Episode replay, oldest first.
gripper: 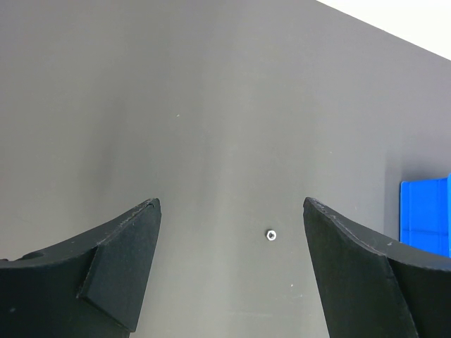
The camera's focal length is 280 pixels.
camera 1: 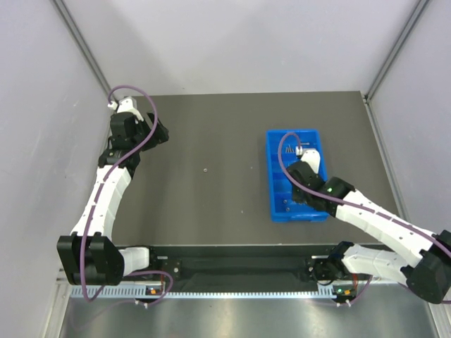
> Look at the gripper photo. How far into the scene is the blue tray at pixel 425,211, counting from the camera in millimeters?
Seen from the camera, the blue tray at pixel 425,211 lies at a depth of 431 millimeters.
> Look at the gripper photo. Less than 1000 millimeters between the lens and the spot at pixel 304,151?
yes
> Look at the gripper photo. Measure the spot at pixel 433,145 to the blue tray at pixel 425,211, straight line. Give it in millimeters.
The spot at pixel 433,145 and the blue tray at pixel 425,211 sit about 168 millimeters from each other.
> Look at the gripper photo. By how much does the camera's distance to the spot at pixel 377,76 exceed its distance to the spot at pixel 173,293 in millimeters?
Compared with the spot at pixel 173,293, the spot at pixel 377,76 is farther from the lens by 164 millimeters.
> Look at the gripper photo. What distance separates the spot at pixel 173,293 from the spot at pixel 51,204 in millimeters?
The direct distance between the spot at pixel 173,293 and the spot at pixel 51,204 works out to 176 millimeters.
